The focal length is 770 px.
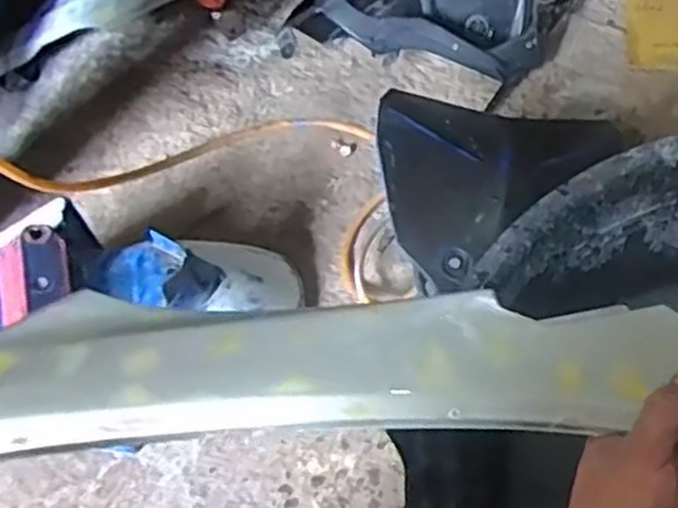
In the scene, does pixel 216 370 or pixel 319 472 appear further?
pixel 319 472

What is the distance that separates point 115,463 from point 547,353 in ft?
1.795

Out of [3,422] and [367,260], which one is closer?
[3,422]

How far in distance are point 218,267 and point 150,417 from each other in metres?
0.383

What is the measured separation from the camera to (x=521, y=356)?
0.362 meters

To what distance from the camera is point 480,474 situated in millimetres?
559

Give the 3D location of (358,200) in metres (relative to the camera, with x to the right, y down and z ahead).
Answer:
(0.026, -0.054, 0.829)

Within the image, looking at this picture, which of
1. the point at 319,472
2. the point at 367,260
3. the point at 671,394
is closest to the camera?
the point at 671,394

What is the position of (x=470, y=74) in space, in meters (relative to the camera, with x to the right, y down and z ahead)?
(0.149, -0.198, 0.874)

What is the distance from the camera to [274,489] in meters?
0.738

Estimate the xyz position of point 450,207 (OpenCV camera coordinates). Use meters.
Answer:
(0.103, -0.042, 0.707)

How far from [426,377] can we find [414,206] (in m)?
0.369

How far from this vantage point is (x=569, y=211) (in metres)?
0.565

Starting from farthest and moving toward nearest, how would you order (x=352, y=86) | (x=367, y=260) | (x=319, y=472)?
(x=352, y=86), (x=367, y=260), (x=319, y=472)

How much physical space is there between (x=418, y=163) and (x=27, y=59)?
52.0 centimetres

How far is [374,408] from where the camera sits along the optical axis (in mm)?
362

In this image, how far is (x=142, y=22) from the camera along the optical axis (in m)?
1.027

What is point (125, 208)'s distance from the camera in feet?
3.001

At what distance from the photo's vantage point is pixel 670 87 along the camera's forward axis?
0.787 m

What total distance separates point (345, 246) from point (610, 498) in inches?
20.47

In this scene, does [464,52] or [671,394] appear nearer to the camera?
[671,394]

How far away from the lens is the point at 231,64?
974 millimetres

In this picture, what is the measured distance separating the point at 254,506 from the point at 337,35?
521 millimetres
